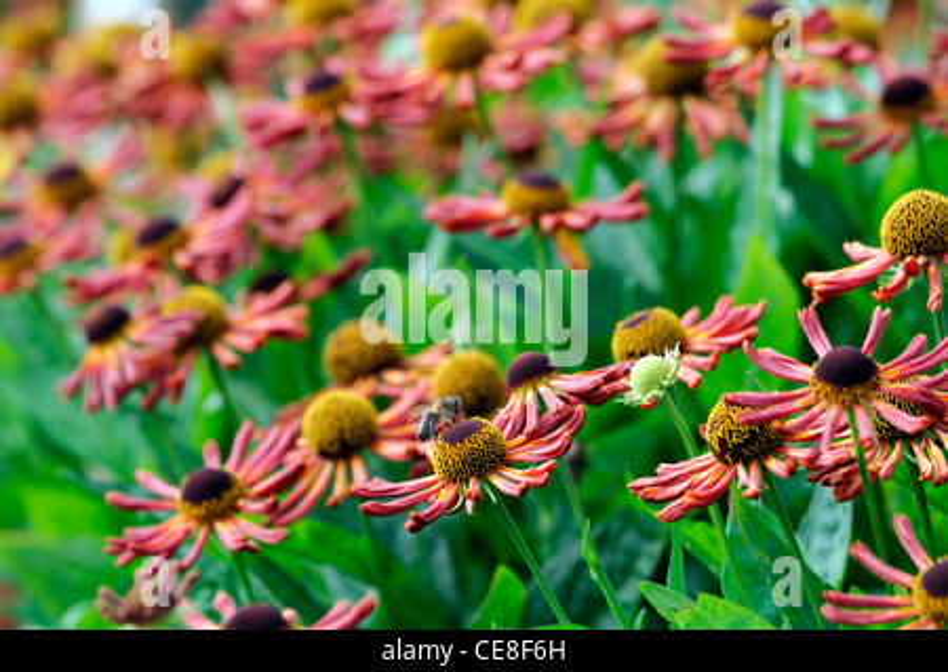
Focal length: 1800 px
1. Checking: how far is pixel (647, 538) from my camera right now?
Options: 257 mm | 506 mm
506 mm
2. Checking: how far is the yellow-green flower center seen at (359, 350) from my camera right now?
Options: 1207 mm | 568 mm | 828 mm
568 mm
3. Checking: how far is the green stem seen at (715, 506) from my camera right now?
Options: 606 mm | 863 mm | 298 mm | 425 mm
425 mm
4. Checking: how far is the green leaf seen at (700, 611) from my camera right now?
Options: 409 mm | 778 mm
409 mm
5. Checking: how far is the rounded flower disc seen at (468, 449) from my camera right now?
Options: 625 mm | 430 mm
430 mm
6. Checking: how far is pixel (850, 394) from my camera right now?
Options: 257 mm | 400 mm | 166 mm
400 mm
